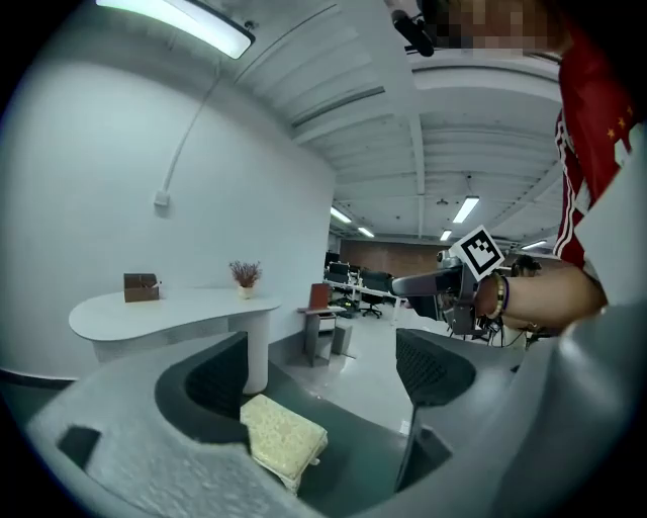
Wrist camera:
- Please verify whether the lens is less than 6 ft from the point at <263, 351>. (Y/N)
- Y.
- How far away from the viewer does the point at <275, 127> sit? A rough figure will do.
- Roughly 4 ft.
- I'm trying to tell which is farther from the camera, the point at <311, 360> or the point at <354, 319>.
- The point at <354, 319>.
